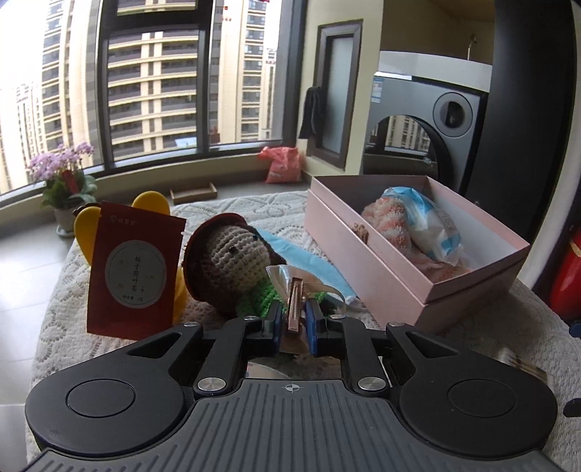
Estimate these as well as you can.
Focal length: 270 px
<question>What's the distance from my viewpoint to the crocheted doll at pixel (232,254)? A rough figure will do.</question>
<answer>184 mm</answer>
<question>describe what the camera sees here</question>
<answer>A black gripper is over a cluttered cloth-covered table in a room with big windows, with an assortment of items in front of it.</answer>
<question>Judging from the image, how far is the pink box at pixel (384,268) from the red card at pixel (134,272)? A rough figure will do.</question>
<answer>187 mm</answer>
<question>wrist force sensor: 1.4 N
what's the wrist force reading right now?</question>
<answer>1.4 N</answer>
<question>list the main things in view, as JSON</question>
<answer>["black gripper", "open pinkish-red box", "clear plastic bag", "reddish-brown card with a grey circle", "yellow object", "dark brown bundle", "washing machine", "potted flowers", "window", "patterned tablecloth"]</answer>
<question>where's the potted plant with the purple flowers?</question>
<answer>It's by the window, at the left side of the view.</answer>
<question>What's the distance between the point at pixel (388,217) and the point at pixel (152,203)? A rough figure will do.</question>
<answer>200 mm</answer>
